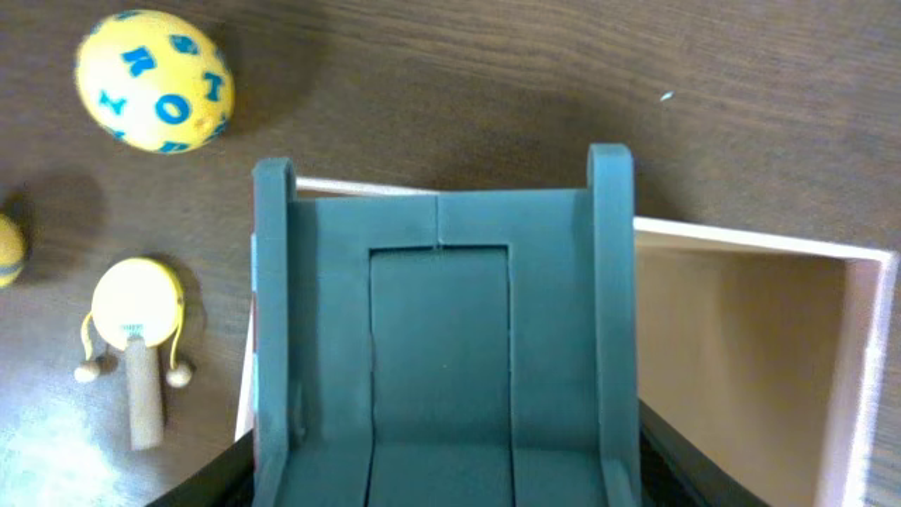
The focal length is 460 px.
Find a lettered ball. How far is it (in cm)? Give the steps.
Pixel: (155, 83)
Edge pixels: (106, 130), (203, 34)
Size in the image = sqrt((203 - 106)^2 + (130 - 34)^2) = 136 px
True size: about 6.4 cm
Depth = focal length * true size / size in the image = 460 * 6.4 / 136 = 21.6 cm
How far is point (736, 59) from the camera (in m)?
0.231
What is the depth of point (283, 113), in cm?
25.6
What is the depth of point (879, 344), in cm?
22.2
